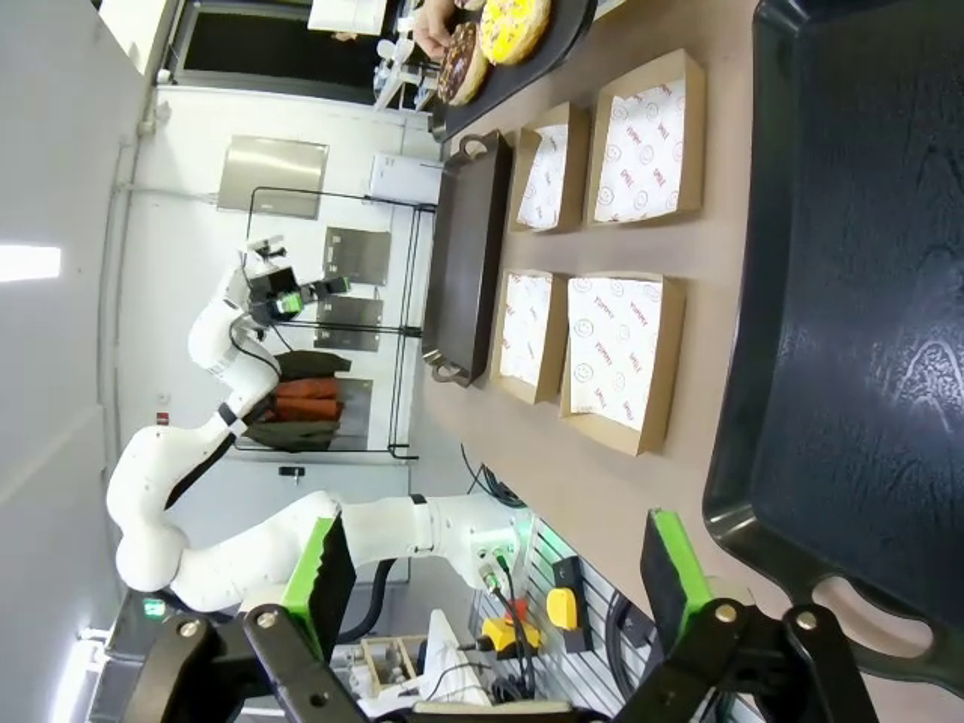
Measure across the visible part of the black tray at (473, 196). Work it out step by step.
Physical size: about 41.3 cm
Edge pixels: (451, 382), (480, 138)
Apparent size = sqrt((480 - 451)^2 + (382 - 138)^2) = 246 px
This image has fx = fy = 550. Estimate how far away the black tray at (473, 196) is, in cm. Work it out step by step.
Distance = focal length * physical size / apparent size = 550 * 41.3 / 246 = 92.3 cm
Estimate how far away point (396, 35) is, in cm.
267.3
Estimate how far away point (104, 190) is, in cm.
287.4
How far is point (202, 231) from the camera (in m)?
3.63
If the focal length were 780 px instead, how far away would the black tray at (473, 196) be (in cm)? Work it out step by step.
Distance = focal length * physical size / apparent size = 780 * 41.3 / 246 = 131.0 cm
